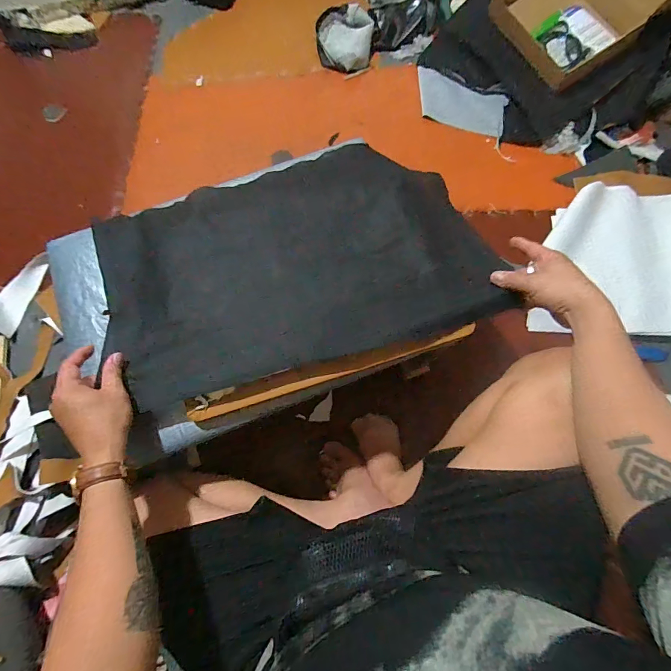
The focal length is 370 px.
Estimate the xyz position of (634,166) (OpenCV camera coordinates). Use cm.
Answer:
(71.4, -40.3, 87.8)

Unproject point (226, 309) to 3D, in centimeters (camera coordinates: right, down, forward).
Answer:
(-15.6, -3.8, 52.9)

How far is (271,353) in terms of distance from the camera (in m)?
0.519

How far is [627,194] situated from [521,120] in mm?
315

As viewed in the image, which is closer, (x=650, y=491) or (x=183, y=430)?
(x=650, y=491)

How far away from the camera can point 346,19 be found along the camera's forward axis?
40.63 inches

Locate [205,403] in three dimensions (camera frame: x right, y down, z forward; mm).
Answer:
(-174, 91, 494)

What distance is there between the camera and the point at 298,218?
1.791ft

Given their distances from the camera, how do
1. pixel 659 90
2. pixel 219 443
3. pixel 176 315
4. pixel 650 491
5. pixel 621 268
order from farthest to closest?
pixel 659 90
pixel 621 268
pixel 219 443
pixel 176 315
pixel 650 491

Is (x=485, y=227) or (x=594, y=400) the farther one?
(x=485, y=227)

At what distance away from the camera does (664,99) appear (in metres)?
0.872

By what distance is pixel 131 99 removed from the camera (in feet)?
3.939

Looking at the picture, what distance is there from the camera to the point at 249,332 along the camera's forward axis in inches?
20.56

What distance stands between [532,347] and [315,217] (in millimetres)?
546

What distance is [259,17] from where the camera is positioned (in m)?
1.085

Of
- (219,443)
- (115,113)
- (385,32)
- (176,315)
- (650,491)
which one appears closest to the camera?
(650,491)

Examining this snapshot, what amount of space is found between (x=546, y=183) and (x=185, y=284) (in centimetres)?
86.6

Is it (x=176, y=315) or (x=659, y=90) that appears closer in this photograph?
(x=176, y=315)

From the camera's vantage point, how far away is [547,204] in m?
0.883

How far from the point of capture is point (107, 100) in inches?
47.42

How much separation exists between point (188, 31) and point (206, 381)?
115.8 centimetres

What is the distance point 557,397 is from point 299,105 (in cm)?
95.7

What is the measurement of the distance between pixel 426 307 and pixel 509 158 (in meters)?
0.622
